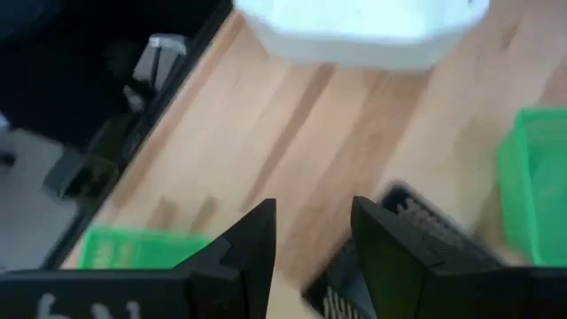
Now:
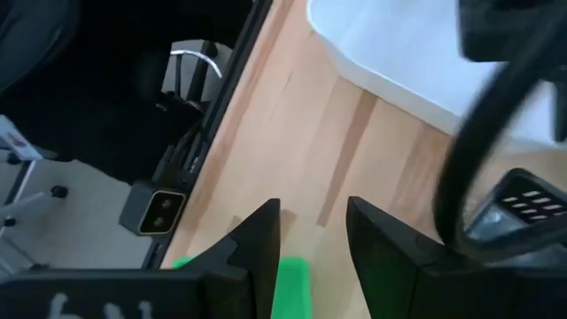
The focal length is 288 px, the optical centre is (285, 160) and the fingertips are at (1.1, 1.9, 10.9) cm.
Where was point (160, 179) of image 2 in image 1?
[94, 151]
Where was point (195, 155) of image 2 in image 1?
[136, 135]
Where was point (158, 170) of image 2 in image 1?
[93, 142]
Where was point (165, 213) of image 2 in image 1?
[93, 184]
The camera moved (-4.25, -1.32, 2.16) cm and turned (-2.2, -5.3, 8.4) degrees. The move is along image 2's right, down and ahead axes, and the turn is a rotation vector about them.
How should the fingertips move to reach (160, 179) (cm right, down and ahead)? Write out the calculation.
Same point in image 1: (94, 151)
Lens distortion: small
With the camera's turn undone = (94, 151) rotated by (2.2, 5.3, -8.4) degrees = (130, 165)
Shift in x = 130 − 160 = -30 px
Pixels from centre = 130 − 285 = -155 px
Depth = (focal length × move right − pixels from centre × move ahead) / shift = (288 × (-4.25) − (-155) × 2.16) / (-30) = (-1224 − (-334.8)) / (-30) = -889.2 / (-30) = 29.6 cm
Right of the camera = (x − centre x) × depth / focal length = (160 − 285) × 29.6 / 288 = -12.8 cm
Down from the camera = (y − centre y) × depth / focal length = (179 − 160) × 29.6 / 288 = 2.0 cm
Offset = (right, down, depth) − fingertips = (-12.8, 2.0, 29.6) − (1.1, 1.9, 10.9) = (-13.9, 0.1, 18.7) cm
Between the fingers? no
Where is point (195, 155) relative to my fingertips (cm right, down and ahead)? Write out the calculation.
Same point in image 1: (136, 135)
Lens distortion: small
With the camera's turn undone = (136, 135) rotated by (2.2, 5.3, -8.4) degrees = (165, 144)
Shift in x = 165 − 195 = -30 px
Pixels from centre = 165 − 285 = -120 px
Depth = (focal length × move right − pixels from centre × move ahead) / shift = (288 × (-4.25) − (-120) × 2.16) / (-30) = (-1224 − (-259.2)) / (-30) = -964.8 / (-30) = 32.2 cm
Right of the camera = (x − centre x) × depth / focal length = (195 − 285) × 32.2 / 288 = -10.1 cm
Down from the camera = (y − centre y) × depth / focal length = (155 − 160) × 32.2 / 288 = -0.6 cm
Offset = (right, down, depth) − fingertips = (-10.1, -0.6, 32.2) − (1.1, 1.9, 10.9) = (-11.2, -2.5, 21.3) cm
Between the fingers? no
